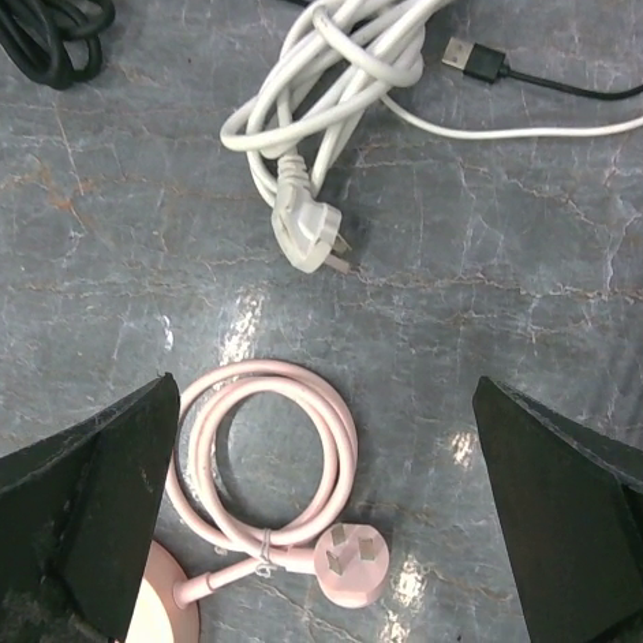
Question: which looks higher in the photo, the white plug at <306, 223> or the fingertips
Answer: the white plug at <306, 223>

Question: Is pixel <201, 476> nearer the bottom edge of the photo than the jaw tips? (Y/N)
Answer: Y

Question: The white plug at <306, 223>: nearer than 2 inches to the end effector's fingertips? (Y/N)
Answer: N

